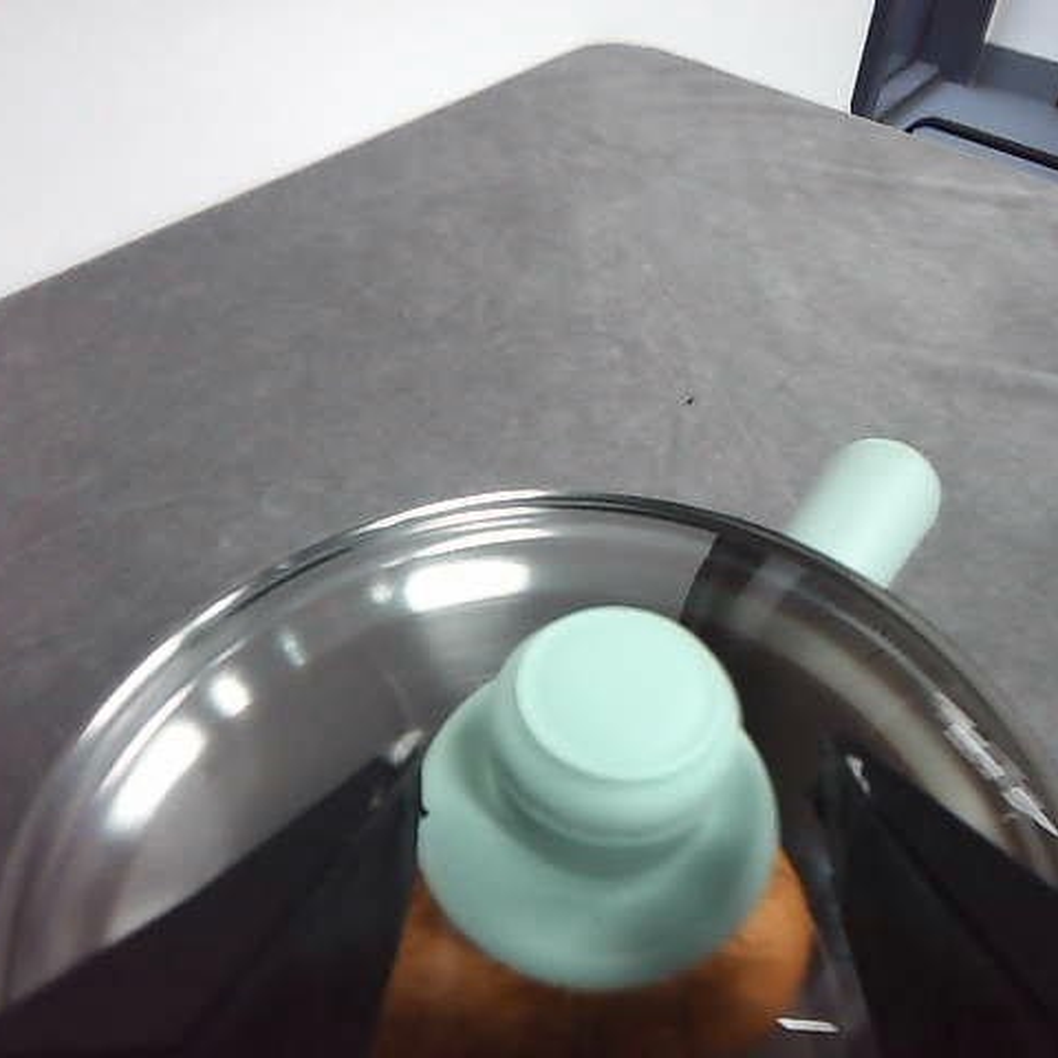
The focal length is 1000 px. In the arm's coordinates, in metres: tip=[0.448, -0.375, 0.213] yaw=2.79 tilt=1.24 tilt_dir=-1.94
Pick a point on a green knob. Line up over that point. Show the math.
Green knob: at (596, 774)
Spot straight below the gripper: (630, 771)
Gap right in the picture ≈ -0.005 m
Gap up in the picture ≈ -0.004 m
Picture right, in the arm's axes = (cos(yaw), sin(yaw)) = (cos(2.79), sin(2.79)) = (-0.939, 0.344)
Picture up, in the arm's axes = (-sin(yaw), cos(yaw)) = (-0.344, -0.939)
Move = gap right · picture right + gap up · picture up = -0.005 · (-0.939, 0.344) + (-0.004) · (-0.344, -0.939) = (0.006, 0.002) m
New position = tip + move = (0.448, -0.375) + (0.006, 0.002) = (0.454, -0.373) m
Length of the move = √(0.006² + 0.002²) = 0.006 m
Lined up to begin with (within 0.02 m)? 0.006 < 0.02, so yes
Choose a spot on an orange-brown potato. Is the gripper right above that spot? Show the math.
Orange-brown potato: at (783, 970)
Spot straight below the gripper: (630, 771)
Gap right in the picture ≈ 0.023 m
Gap up in the picture ≈ -0.005 m
Picture right, in the arm's axes = (cos(yaw), sin(yaw)) = (cos(2.79), sin(2.79)) = (-0.939, 0.344)
Picture up, in the arm's axes = (-sin(yaw), cos(yaw)) = (-0.344, -0.939)
Move = gap right · picture right + gap up · picture up = 0.023 · (-0.939, 0.344) + (-0.005) · (-0.344, -0.939) = (-0.020, 0.013) m
New position = tip + move = (0.448, -0.375) + (-0.020, 0.013) = (0.428, -0.362) m
Length of the move = √((-0.020)² + 0.013²) = 0.024 m
Lined up (within 0.02 m)? 0.024 ≥ 0.02, so no
